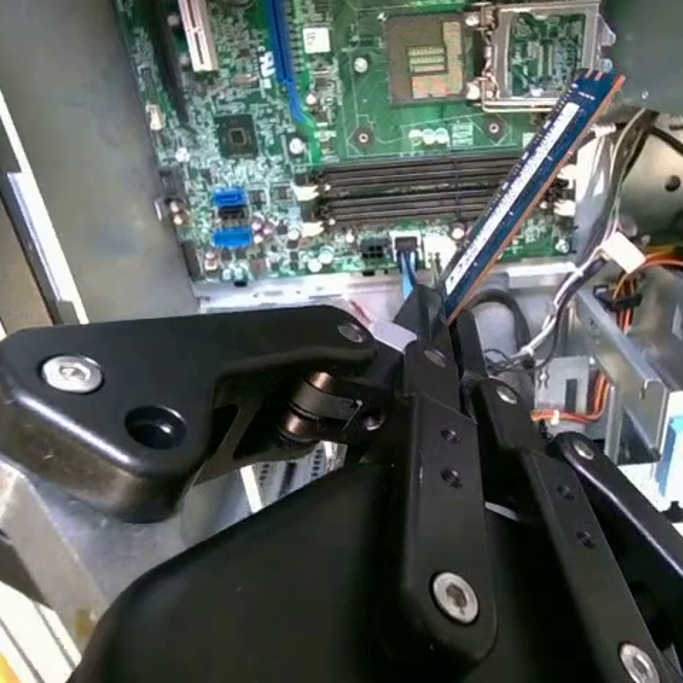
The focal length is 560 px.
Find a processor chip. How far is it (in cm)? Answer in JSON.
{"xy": [424, 43], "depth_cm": 30.4}
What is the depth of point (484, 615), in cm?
6.3
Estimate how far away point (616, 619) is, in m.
0.069
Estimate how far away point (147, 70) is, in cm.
30.6
